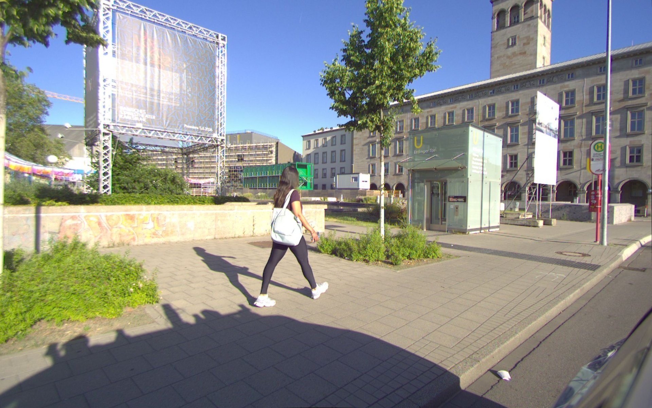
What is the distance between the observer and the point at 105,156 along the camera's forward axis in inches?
526

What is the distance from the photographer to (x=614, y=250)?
9424 mm

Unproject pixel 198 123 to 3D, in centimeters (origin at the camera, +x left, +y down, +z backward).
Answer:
(573, -344, -1570)

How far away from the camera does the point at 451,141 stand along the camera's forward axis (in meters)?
13.8

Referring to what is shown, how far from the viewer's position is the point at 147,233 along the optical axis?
8.29 metres

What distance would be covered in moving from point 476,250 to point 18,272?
928 centimetres

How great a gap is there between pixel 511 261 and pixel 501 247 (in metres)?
2.16

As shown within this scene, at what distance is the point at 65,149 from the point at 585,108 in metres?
86.9

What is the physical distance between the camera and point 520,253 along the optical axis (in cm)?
857

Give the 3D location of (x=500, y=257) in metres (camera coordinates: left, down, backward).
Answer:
(-4.25, 1.32, -8.02)

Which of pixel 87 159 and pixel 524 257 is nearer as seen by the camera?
pixel 524 257

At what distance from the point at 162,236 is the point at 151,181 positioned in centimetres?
758

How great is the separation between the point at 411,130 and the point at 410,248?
8.86 metres

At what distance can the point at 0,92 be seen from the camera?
12.5ft

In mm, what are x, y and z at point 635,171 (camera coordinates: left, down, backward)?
(-39649, -3443, -42577)

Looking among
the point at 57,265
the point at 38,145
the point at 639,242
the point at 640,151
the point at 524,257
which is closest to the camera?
the point at 57,265

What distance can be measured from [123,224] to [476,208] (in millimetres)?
12361

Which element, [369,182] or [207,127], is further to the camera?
[369,182]

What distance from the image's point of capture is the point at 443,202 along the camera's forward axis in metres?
14.6

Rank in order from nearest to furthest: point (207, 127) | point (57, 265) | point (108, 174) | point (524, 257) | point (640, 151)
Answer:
1. point (57, 265)
2. point (524, 257)
3. point (108, 174)
4. point (207, 127)
5. point (640, 151)

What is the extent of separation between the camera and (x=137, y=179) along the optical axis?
50.5ft

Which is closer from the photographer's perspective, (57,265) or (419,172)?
(57,265)

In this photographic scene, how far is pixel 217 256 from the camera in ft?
23.1
